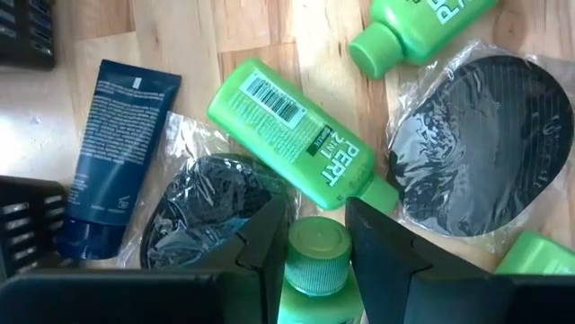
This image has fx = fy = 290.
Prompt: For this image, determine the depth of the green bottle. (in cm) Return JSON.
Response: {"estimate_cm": 8.6}

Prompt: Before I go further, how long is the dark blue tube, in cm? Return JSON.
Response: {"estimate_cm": 10.3}

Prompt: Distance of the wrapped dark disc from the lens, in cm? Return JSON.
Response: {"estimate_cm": 14.2}

